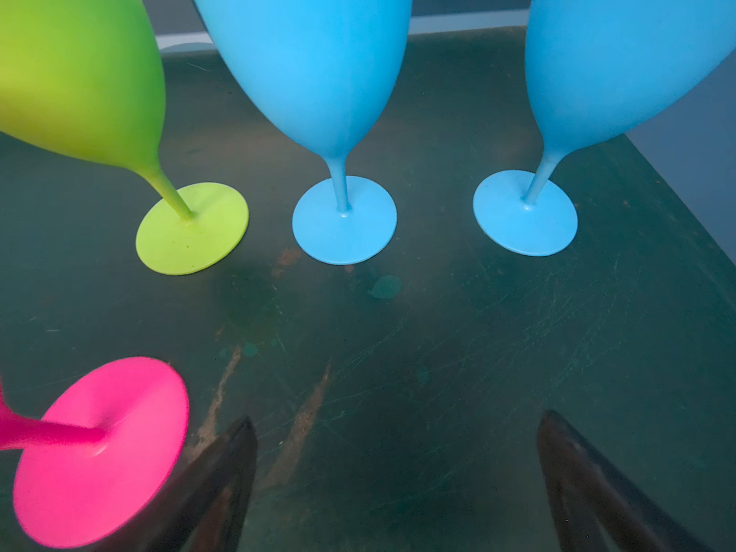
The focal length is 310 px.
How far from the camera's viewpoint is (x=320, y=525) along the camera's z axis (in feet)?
0.484

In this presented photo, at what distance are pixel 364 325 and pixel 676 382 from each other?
175 mm

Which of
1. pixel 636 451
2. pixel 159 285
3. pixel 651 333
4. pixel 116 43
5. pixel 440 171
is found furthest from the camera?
pixel 440 171

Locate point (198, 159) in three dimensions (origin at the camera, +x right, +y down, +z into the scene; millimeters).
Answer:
(-138, -91, 261)

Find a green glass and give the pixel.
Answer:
(192, 229)

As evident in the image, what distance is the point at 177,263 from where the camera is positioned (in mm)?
213

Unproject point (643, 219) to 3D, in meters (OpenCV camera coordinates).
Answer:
(0.203, -0.039, 0.211)

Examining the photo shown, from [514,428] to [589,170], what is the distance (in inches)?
7.93

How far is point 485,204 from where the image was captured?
0.221 m

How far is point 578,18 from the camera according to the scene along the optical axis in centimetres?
10.0

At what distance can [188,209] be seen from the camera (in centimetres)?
21.7

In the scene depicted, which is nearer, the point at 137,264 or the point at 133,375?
the point at 133,375

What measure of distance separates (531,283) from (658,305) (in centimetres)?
7.8

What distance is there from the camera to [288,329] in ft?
0.623

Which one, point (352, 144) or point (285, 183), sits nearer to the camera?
point (352, 144)

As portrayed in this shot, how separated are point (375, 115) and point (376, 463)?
0.153m

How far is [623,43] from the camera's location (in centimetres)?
9.6

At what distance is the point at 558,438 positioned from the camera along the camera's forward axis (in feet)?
0.276
